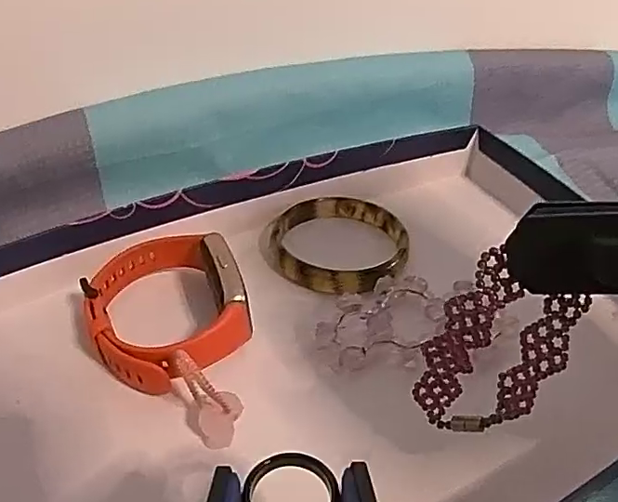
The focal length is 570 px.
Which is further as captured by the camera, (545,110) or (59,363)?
(545,110)

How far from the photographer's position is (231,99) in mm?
312

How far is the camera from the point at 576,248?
0.384 ft

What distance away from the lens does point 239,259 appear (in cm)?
24.8

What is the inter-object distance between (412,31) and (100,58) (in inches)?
7.81

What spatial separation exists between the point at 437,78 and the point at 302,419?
0.264m

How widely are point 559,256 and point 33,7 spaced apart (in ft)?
0.871

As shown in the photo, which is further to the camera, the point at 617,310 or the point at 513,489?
the point at 617,310

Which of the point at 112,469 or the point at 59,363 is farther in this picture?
the point at 59,363

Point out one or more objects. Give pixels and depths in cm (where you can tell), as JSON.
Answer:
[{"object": "clear bead bracelet", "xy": [374, 333]}, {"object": "purple beaded bracelet", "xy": [478, 343]}, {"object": "orange watch", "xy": [170, 315], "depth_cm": 22.0}, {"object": "mottled bangle", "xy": [336, 250]}]

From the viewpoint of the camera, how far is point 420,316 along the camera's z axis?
0.221m

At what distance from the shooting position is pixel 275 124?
1.070 feet

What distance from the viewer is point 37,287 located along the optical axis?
223 mm

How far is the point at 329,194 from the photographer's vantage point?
277 mm

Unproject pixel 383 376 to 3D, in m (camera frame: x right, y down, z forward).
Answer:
(0.027, 0.045, 0.200)

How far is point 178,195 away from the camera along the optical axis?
243mm

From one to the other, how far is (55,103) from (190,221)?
0.114 metres

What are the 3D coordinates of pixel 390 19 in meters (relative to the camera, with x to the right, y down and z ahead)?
(0.053, -0.151, 0.347)
